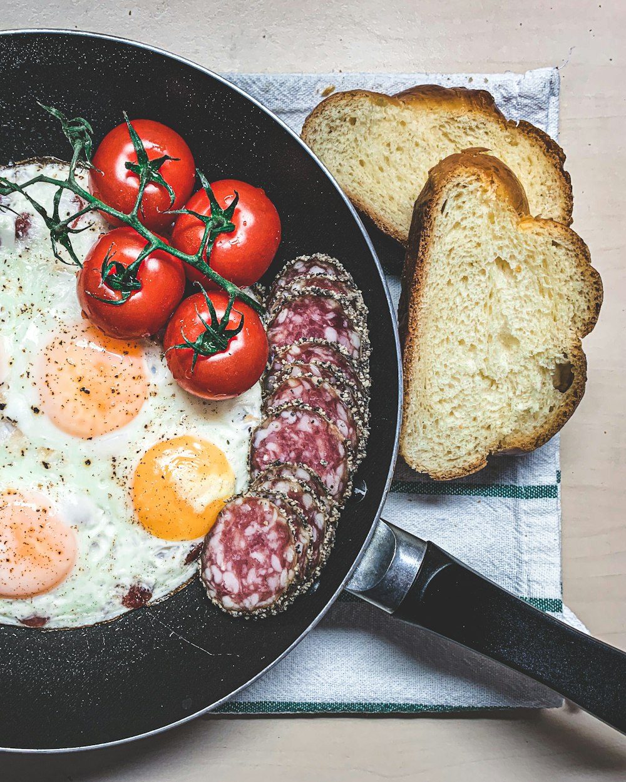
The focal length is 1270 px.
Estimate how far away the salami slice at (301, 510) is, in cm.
49.1
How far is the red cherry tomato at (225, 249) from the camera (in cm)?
48.9
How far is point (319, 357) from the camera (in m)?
0.501
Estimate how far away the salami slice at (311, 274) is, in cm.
51.0
